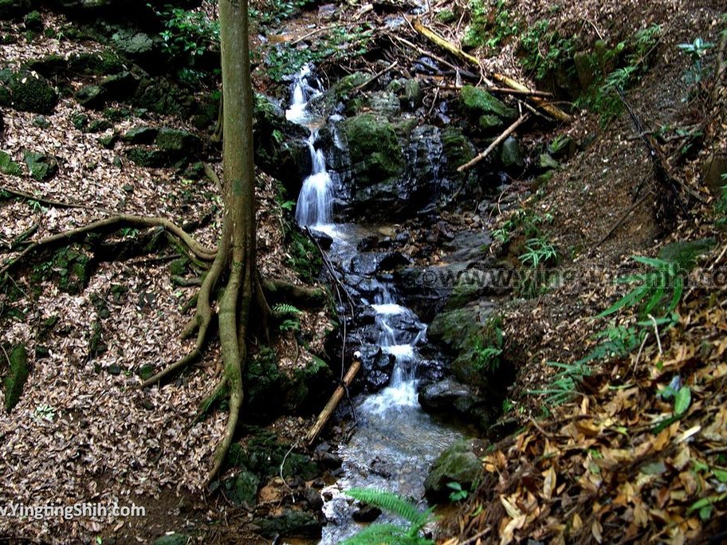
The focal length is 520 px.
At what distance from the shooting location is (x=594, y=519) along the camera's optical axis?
2597mm

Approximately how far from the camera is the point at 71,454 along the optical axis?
5.68 meters

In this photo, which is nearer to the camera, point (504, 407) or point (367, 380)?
point (504, 407)

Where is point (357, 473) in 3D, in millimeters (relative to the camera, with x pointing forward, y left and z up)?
(6793, 80, -2614)

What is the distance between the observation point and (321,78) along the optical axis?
15.4 meters

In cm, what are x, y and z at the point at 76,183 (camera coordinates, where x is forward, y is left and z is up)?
(777, 433, 134)

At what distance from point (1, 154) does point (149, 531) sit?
18.9 feet

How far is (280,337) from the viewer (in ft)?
25.0

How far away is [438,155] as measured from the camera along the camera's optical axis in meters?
12.8

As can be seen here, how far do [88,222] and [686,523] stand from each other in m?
7.56

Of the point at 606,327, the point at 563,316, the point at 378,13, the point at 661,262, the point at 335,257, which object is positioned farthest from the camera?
the point at 378,13

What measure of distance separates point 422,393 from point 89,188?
5.98 m

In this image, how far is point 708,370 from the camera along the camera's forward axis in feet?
9.93

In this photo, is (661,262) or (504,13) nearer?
(661,262)

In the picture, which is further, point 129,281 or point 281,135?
point 281,135

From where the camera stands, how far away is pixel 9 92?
26.4 feet

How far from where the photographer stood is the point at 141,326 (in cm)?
689

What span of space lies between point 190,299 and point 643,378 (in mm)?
5654

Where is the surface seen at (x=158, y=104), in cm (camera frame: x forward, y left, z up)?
(948, 376, 307)

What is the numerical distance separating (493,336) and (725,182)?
3.34m

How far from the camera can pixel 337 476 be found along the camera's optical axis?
6705 mm

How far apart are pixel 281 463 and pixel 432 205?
767 centimetres

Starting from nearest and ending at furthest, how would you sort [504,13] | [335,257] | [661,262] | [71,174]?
[661,262] → [71,174] → [335,257] → [504,13]
